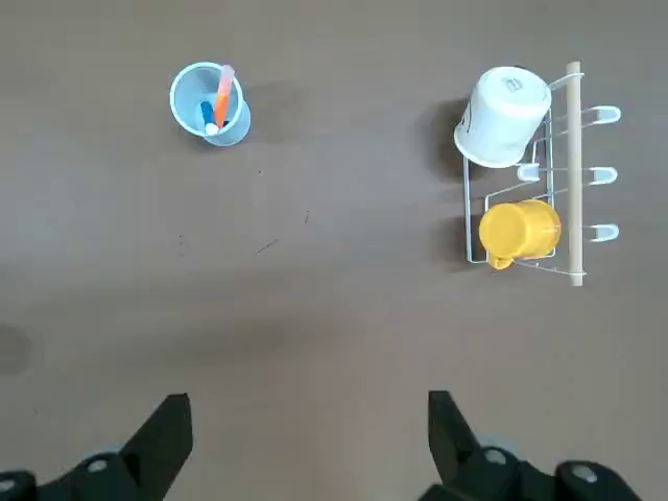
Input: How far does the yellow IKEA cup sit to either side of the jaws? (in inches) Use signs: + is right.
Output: 8.6
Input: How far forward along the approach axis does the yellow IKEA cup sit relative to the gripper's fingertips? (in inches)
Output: 12.6
